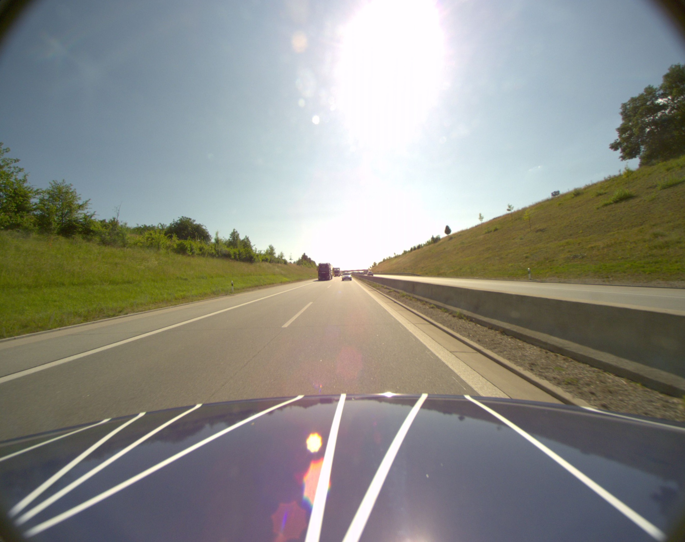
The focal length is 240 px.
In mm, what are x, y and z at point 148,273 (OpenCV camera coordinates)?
(-14206, -37, 17486)

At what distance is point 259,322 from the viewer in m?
8.54

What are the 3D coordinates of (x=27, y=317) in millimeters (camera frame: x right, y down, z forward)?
(-11423, 1585, 8694)

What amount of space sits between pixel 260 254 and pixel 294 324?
1995 inches

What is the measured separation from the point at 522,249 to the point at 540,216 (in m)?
21.2

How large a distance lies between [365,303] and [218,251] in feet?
106

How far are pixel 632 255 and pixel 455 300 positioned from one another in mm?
20567

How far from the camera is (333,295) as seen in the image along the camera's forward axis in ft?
56.5

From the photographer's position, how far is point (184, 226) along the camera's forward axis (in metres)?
60.9

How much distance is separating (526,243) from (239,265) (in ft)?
137

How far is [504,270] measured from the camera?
2957cm

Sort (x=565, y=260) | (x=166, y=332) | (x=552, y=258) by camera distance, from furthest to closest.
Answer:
1. (x=552, y=258)
2. (x=565, y=260)
3. (x=166, y=332)

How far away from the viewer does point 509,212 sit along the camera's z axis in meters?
71.8

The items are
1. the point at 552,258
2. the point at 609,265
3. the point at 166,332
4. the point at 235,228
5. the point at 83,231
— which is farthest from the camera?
the point at 235,228

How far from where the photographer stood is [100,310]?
428 inches

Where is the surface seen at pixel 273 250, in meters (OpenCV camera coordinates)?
(-20.42, -6.66, 69.72)

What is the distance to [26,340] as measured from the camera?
730cm

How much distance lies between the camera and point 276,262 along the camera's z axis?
66.3 m

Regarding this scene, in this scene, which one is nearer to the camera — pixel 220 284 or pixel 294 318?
pixel 294 318

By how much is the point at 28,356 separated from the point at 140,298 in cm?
928

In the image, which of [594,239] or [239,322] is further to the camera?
[594,239]

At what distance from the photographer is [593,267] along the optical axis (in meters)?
18.9

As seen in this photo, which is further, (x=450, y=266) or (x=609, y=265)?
(x=450, y=266)
